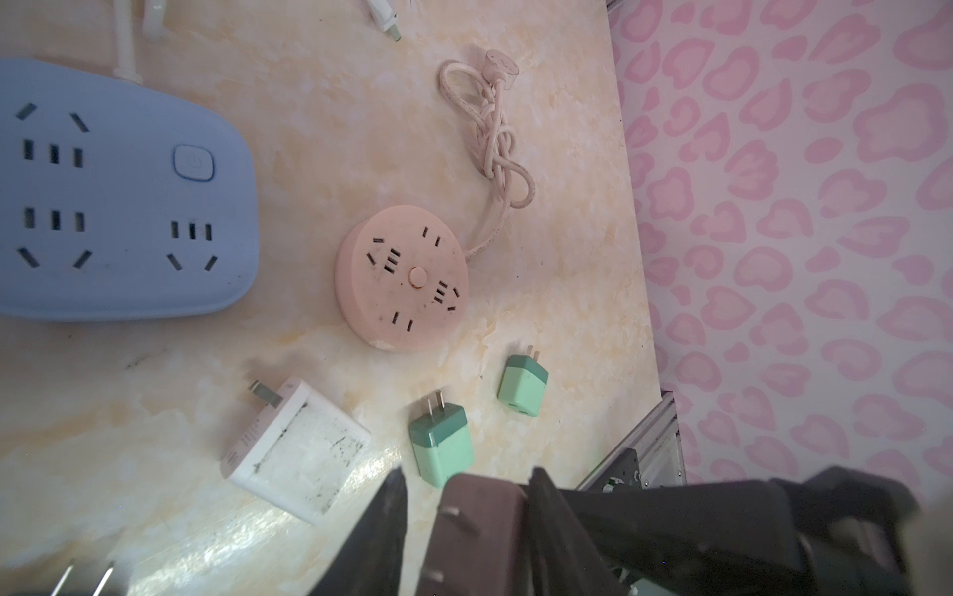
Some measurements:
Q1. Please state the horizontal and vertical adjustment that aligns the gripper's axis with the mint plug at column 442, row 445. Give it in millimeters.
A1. Left 17 mm, down 115 mm.

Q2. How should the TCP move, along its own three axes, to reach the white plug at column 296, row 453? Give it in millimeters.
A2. Left 90 mm, down 62 mm, forward 62 mm.

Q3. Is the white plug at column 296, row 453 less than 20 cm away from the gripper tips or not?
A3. Yes.

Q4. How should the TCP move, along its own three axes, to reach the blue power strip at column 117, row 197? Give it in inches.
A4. Left 5.9 in, up 2.4 in, forward 3.3 in.

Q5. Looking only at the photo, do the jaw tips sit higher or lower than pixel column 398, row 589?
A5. Higher.

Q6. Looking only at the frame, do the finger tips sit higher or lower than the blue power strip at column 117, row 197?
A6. Lower.

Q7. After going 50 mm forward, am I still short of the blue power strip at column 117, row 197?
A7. Yes.

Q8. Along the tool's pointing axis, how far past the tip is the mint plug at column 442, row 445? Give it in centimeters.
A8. 11.2 cm.

